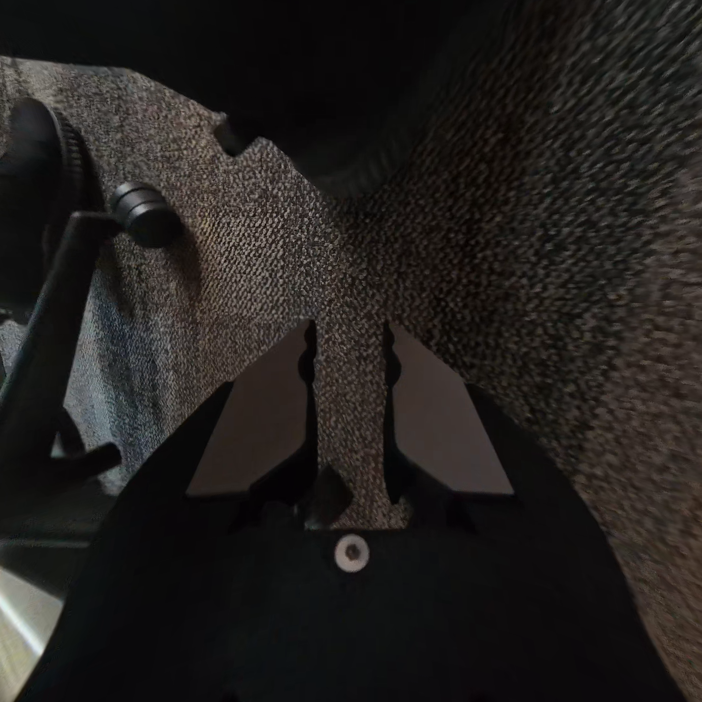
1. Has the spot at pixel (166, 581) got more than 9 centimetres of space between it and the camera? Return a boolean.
false
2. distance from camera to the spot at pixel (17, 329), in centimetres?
62 centimetres
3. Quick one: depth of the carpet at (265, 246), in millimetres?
328 millimetres
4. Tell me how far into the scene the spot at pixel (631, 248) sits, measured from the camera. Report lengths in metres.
0.20 metres
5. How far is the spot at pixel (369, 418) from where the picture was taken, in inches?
13 inches
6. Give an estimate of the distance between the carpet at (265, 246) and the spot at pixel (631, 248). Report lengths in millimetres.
317 millimetres
